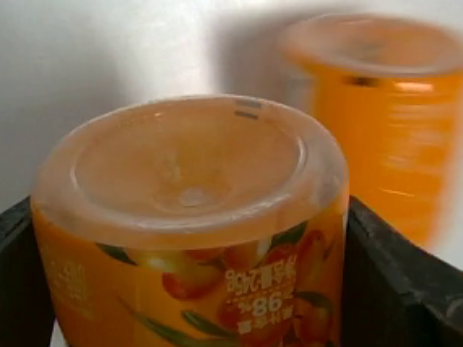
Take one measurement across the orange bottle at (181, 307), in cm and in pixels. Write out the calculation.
Real size ≈ 5.4 cm
Edges: (54, 307), (340, 307)
Size in pixels = 340 - 54 = 286 px
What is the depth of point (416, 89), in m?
0.19
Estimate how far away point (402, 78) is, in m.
0.19
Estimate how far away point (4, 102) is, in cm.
23.2
